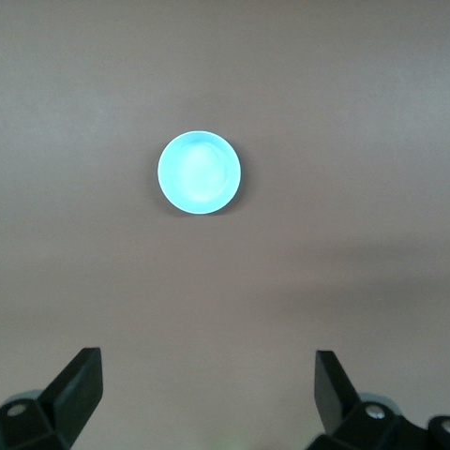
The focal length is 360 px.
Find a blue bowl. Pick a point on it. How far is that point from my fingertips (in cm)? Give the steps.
Where the fingertips would meet: at (211, 358), depth ≈ 16.4 cm
Blue bowl: at (199, 163), depth ≈ 56.4 cm
Ahead = object depth − fingertip depth = 56.4 − 16.4 = 40.0 cm
Right of the fingertips ≈ -4.6 cm
Down from the fingertips ≈ -15.7 cm
Distance = √(ahead² + right² + down²) = √(40.0² + (-4.6)² + (-15.7)²) = 43.2 cm
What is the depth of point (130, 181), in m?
0.570
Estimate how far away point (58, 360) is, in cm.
61.2
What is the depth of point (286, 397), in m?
0.640
